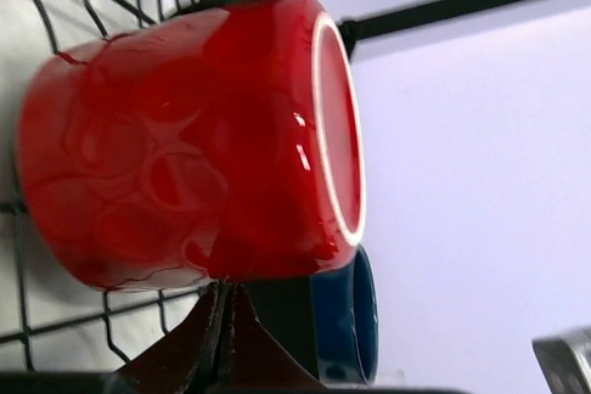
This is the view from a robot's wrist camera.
Prompt: real length of the red mug in centimetres? Round it. Answer in JSON.
Response: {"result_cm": 10}

Prompt: Set the gripper width for the red mug: how wide is it in centimetres? Round it. Answer in JSON.
Response: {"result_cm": 7}

Prompt: depth of the red mug
Use centimetres. Round it. Answer in JSON.
Response: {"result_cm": 12}

